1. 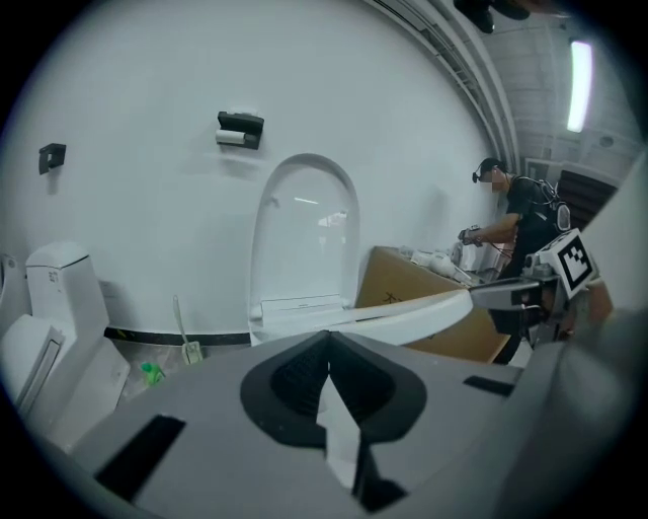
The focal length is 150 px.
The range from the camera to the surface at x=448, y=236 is 1.35 meters.
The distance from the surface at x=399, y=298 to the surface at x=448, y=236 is 1.18 meters.
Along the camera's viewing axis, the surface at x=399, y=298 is 0.73 meters out.
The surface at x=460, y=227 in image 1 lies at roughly 1.45 meters from the camera.
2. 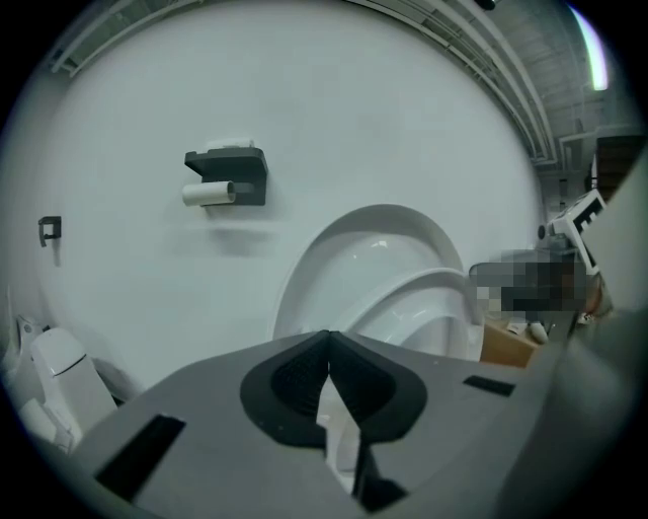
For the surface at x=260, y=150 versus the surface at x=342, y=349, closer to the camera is the surface at x=342, y=349.
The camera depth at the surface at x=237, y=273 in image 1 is 0.65 meters.
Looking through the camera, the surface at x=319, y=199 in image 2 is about 0.36 meters away.
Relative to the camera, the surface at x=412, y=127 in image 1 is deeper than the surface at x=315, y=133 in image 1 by 0.17 meters.
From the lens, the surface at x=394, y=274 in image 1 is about 0.77 meters away.
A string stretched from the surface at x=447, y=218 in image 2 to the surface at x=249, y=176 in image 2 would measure 0.64 meters.
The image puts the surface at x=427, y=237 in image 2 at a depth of 0.23 meters.
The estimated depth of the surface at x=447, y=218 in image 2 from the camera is 0.47 meters.
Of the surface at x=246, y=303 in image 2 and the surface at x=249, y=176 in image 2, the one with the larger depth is the surface at x=246, y=303 in image 2.
